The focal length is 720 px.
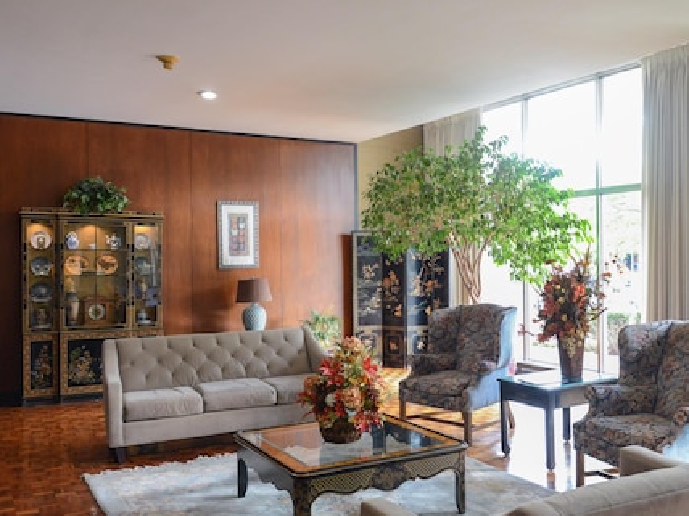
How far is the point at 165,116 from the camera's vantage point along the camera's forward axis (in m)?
7.82

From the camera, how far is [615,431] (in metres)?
3.89

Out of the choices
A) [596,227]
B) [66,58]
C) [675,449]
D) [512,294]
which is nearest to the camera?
[675,449]

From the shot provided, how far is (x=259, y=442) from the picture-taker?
4.08 m

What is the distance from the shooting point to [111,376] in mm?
5367

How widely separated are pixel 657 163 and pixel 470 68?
77.7 inches

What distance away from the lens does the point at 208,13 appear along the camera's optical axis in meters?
4.60

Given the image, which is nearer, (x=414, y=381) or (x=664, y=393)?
(x=664, y=393)

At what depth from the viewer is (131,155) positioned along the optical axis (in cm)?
819

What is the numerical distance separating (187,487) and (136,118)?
462cm

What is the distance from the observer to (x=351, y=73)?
5.97 metres

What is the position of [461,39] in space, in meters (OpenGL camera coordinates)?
(0.82, 1.54, -5.04)

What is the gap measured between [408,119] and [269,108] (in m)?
1.51

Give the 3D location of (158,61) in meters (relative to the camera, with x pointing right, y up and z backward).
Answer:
(-1.41, 1.50, -5.71)

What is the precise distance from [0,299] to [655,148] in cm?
654

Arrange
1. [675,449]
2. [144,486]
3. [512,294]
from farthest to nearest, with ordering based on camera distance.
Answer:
1. [512,294]
2. [144,486]
3. [675,449]

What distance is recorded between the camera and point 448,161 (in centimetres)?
634

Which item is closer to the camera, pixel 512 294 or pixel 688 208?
pixel 688 208

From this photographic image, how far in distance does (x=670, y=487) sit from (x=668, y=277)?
192 inches

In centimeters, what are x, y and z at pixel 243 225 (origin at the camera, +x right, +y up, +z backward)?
(-119, 38, -877)

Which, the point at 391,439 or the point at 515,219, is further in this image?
the point at 515,219

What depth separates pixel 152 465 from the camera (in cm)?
512

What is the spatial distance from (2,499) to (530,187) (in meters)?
4.44
